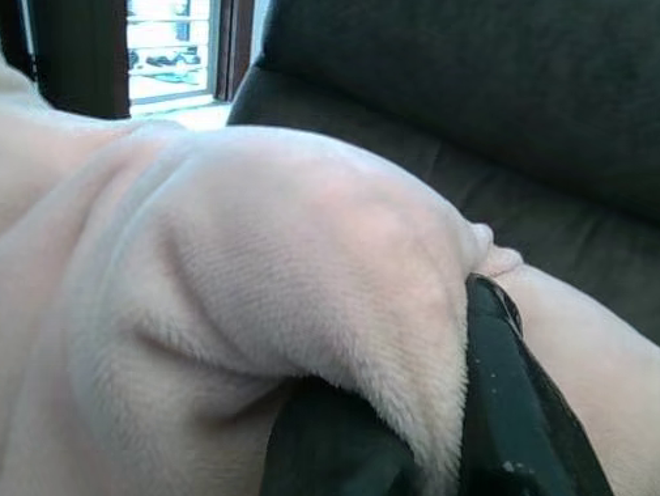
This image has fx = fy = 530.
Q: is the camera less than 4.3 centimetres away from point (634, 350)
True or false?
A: false
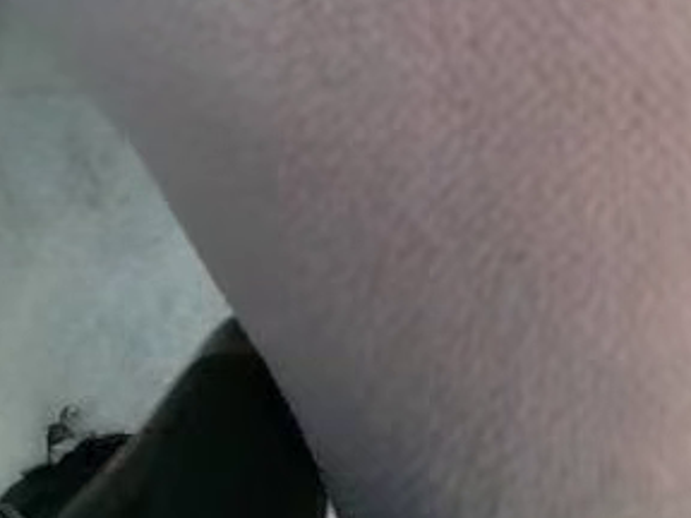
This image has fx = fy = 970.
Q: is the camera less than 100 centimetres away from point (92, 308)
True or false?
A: true
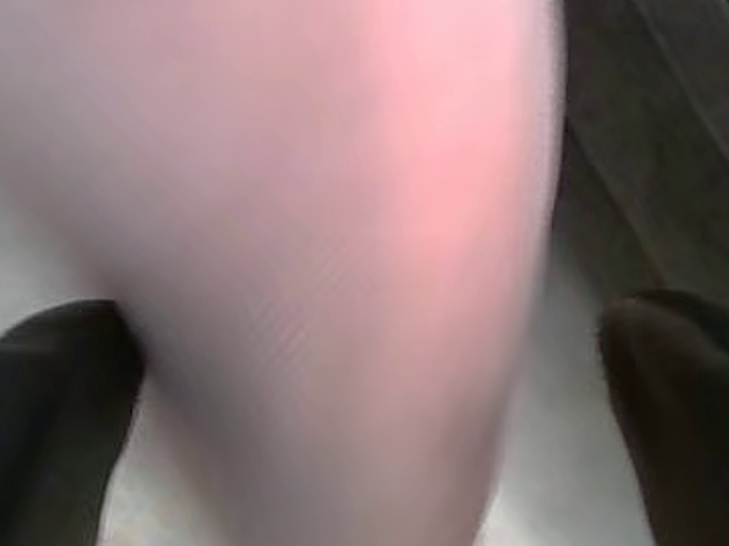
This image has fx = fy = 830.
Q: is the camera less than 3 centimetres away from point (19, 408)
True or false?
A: false
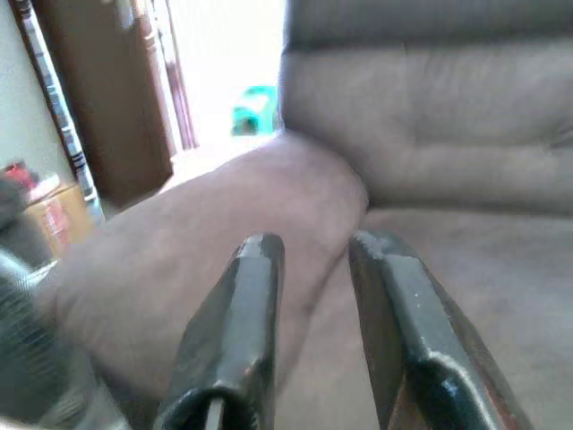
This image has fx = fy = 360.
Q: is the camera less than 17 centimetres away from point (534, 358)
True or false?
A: false
